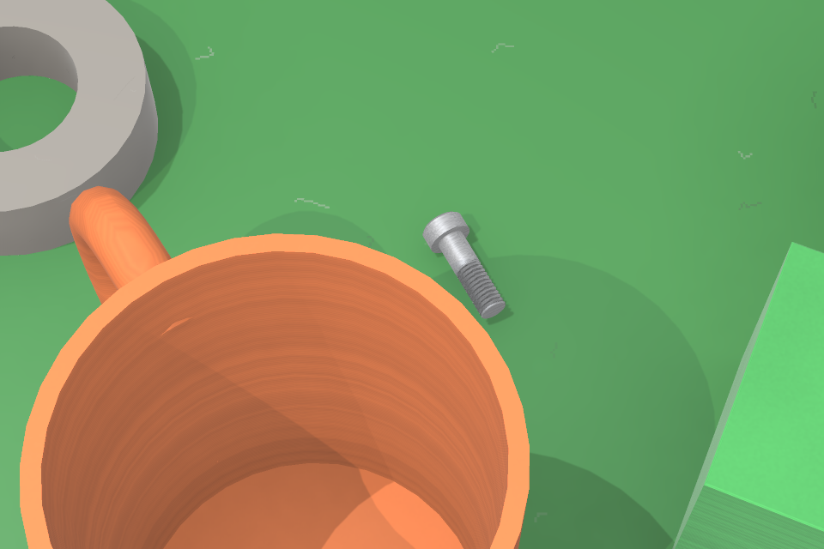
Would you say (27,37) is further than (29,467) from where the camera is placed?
Yes

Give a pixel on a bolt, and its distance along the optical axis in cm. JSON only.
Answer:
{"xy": [463, 261], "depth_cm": 34.4}

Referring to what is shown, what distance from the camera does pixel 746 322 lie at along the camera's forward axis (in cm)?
34.5

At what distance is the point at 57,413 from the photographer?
0.779 feet

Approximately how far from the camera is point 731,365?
1.118 feet

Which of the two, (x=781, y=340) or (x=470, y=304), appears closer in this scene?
(x=781, y=340)

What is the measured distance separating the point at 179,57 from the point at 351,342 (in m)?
0.13

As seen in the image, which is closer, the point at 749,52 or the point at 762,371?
the point at 762,371

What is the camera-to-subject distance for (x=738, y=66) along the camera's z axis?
1.229ft

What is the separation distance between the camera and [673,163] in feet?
1.19

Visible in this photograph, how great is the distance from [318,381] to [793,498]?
8.4cm

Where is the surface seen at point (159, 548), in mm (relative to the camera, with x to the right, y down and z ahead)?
(-49, 53, 316)

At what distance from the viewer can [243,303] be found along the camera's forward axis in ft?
0.85

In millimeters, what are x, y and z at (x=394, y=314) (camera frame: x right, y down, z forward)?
(-3, 6, 256)

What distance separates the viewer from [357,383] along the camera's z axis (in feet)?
0.94

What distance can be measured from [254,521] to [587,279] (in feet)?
0.29

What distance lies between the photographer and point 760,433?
278mm

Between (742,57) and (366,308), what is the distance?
15.4 centimetres
